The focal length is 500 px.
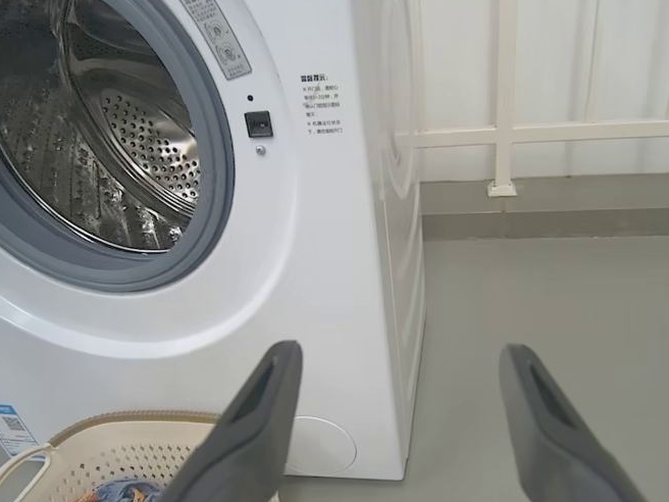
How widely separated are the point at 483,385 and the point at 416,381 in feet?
0.339

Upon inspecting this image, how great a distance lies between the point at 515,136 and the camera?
1.118 meters

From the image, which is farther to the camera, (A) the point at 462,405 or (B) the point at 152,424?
(A) the point at 462,405

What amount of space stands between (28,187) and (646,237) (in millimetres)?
1158

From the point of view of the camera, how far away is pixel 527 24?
106.2cm

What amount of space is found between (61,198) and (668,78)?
115.5 cm

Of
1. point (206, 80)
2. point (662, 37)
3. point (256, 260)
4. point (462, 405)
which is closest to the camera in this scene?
point (206, 80)

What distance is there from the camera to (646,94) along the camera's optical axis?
106.2 cm

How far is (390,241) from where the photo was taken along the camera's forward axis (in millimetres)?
469

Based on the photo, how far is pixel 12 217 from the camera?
555mm

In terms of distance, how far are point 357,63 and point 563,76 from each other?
90.0 cm

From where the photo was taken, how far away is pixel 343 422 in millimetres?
552

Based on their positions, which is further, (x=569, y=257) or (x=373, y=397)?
(x=569, y=257)

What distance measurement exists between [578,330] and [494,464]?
0.334m

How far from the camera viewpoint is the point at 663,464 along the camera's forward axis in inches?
22.20

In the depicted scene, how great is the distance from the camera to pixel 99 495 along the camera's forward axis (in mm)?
587

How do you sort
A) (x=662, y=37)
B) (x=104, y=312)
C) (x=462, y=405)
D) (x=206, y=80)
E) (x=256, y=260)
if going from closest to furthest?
(x=206, y=80)
(x=256, y=260)
(x=104, y=312)
(x=462, y=405)
(x=662, y=37)

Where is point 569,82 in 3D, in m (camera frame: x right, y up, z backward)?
(0.518, 0.375, -1.090)

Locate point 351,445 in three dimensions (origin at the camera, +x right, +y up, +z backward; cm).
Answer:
(1.8, -21.9, -56.5)

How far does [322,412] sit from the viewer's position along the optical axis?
551 millimetres

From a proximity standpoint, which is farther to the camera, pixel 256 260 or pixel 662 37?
pixel 662 37

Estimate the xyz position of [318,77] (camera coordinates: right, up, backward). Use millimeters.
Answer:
(-11, 128, -382)

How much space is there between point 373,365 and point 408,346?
127 millimetres
